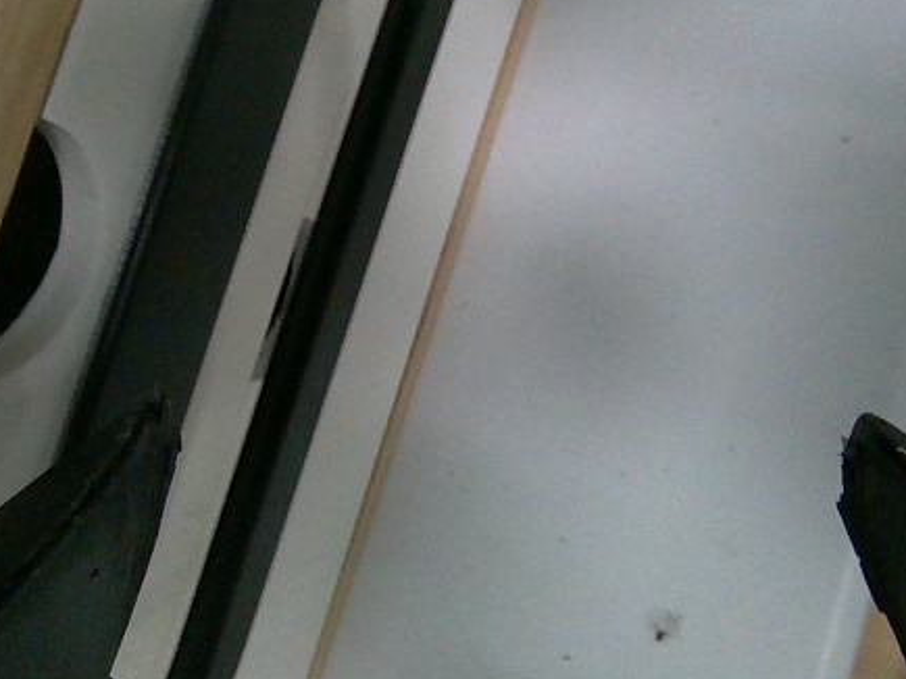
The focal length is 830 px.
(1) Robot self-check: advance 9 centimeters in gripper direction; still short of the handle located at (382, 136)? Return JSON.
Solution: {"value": false}
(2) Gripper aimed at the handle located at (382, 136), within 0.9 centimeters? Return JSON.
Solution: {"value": false}
